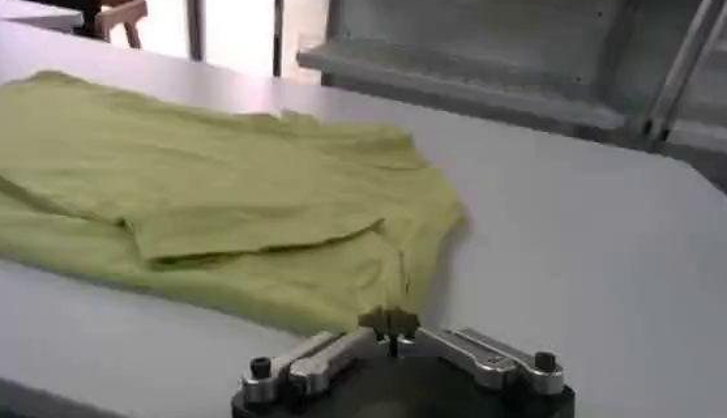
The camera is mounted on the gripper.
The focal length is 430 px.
<question>between the shirt near <189, 176> and the spot at pixel <658, 144> which is further from camera</question>
<answer>The spot at pixel <658, 144> is further away.</answer>
<question>How much distance separates the camera from the spot at pixel <60, 1>?</question>
<answer>Close to 1723 millimeters.</answer>
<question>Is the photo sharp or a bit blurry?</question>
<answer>The photo is a bit soft and blurry.</answer>
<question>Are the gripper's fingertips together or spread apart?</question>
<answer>Together, nearly touching</answer>
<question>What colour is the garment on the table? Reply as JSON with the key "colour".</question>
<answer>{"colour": "yellow-green"}</answer>
